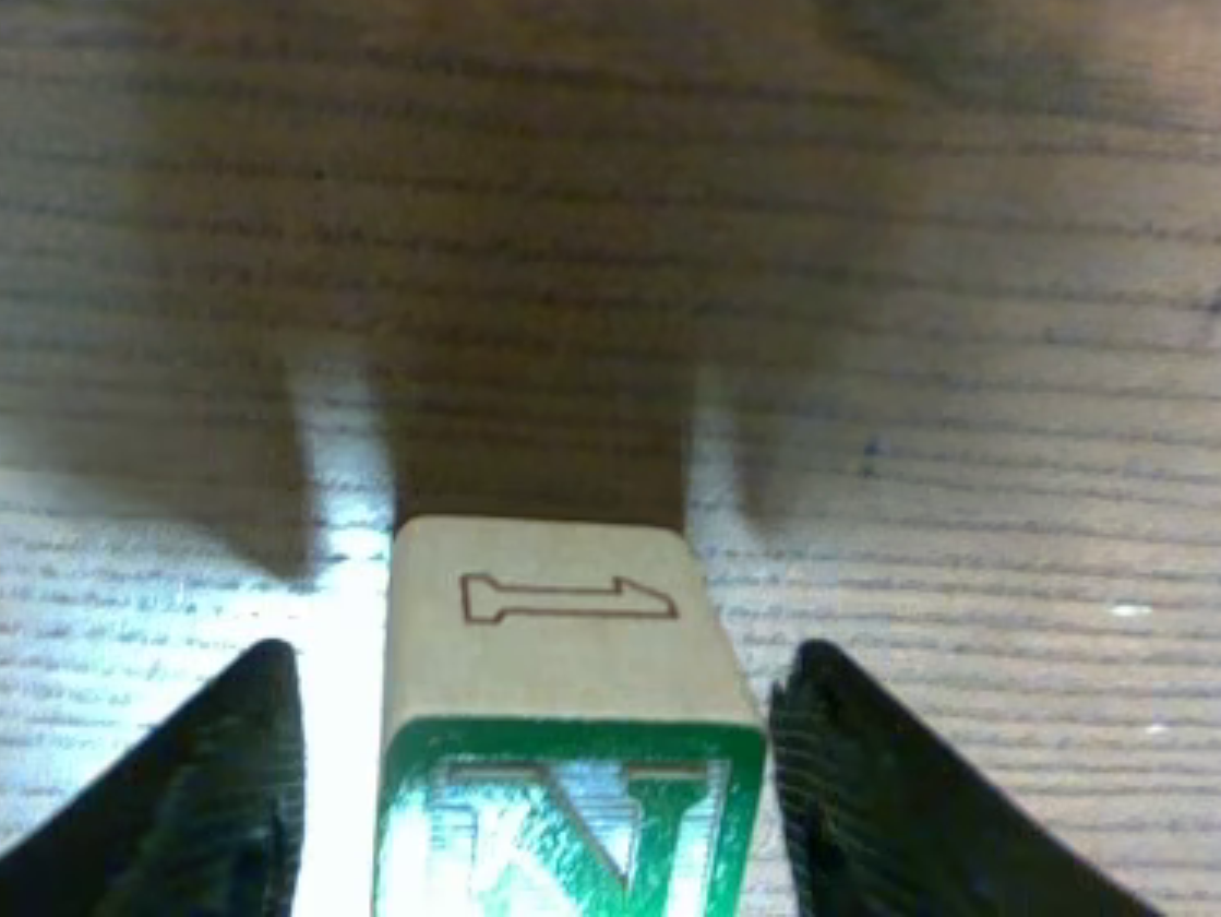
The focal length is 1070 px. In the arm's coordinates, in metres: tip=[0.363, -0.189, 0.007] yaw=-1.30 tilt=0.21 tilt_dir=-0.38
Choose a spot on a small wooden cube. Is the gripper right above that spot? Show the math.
Small wooden cube: pixel (571, 781)
Going straight down, the gripper lands at: (521, 704)
Error right in the picture ≈ 0.001 m
Error up in the picture ≈ 0.005 m, after correcting for the viewing angle (in raw pixels, the point is below the landing spot)
Picture right, in the arm's axes = (cos(yaw), sin(yaw)) = (cos(-1.30), sin(-1.30)) = (0.267, -0.964)
Picture up, in the arm's axes = (-sin(yaw), cos(yaw)) = (0.964, 0.267)
Move = error right · picture right + error up · picture up = 0.001 · (0.267, -0.964) + 0.005 · (0.964, 0.267) = (0.005, 0.000) m
New position = tip + move = (0.363, -0.189) + (0.005, 0.000) = (0.368, -0.189) m
Length of the move = √(0.005² + 0.000²) = 0.005 m
Lined up (within 0.02 m)? 0.005 < 0.02, so yes
